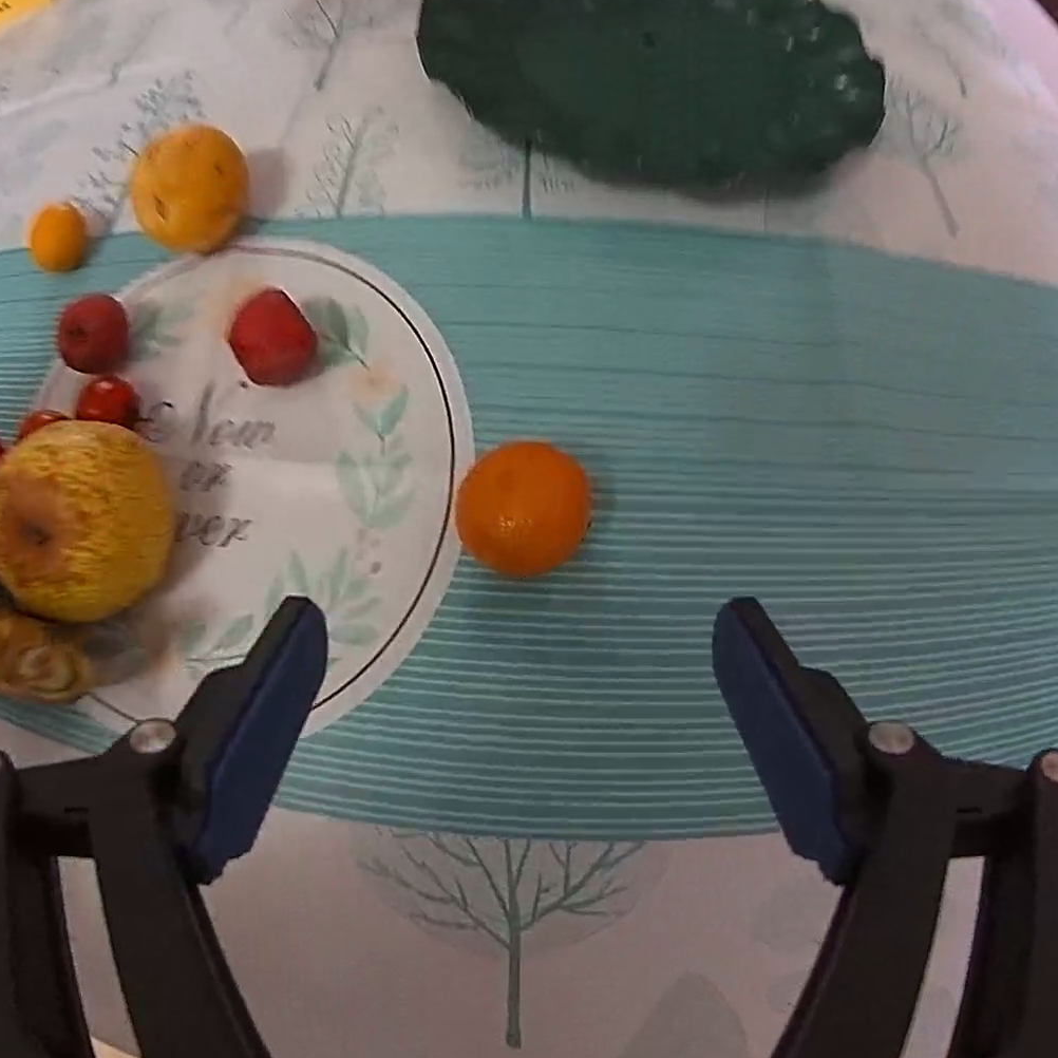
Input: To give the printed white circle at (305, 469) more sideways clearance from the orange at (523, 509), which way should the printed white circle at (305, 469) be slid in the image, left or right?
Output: left
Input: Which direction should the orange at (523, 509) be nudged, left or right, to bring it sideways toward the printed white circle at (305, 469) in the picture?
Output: left
